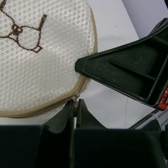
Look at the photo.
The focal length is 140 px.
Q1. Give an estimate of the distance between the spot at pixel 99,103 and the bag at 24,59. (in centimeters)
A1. 25.4

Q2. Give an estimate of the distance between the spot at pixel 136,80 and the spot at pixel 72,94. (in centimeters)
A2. 6.8

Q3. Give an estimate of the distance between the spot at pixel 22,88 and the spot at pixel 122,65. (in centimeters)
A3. 10.2

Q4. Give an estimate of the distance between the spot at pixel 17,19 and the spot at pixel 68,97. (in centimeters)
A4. 8.8

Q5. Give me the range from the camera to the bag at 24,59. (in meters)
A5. 0.133

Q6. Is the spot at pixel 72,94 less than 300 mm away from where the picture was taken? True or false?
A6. true

